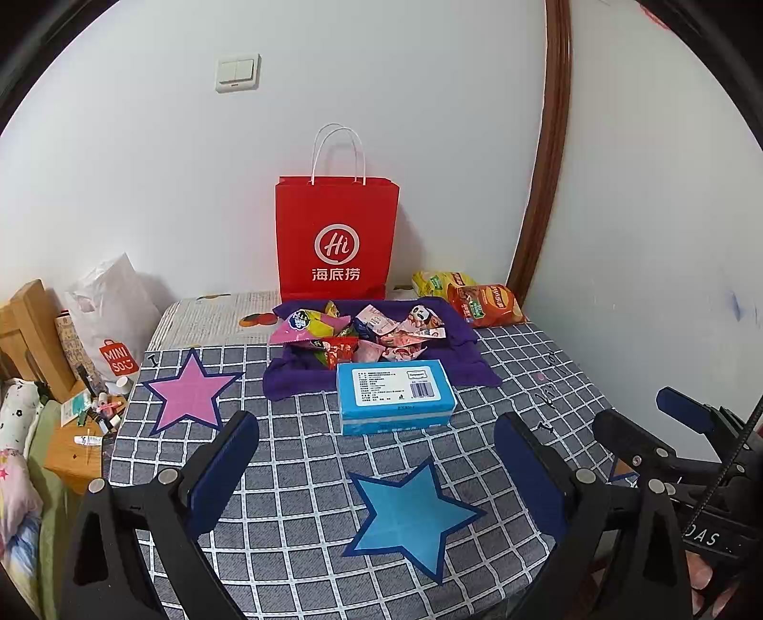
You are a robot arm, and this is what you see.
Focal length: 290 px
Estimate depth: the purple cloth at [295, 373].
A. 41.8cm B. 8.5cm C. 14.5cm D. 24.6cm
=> A.
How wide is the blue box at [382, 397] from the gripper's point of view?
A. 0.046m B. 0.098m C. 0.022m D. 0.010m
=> B.
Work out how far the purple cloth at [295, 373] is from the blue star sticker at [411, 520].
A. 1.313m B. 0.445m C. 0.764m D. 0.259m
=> D.
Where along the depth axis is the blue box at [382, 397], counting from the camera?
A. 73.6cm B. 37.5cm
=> B.
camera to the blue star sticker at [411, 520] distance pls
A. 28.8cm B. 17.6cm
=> A.
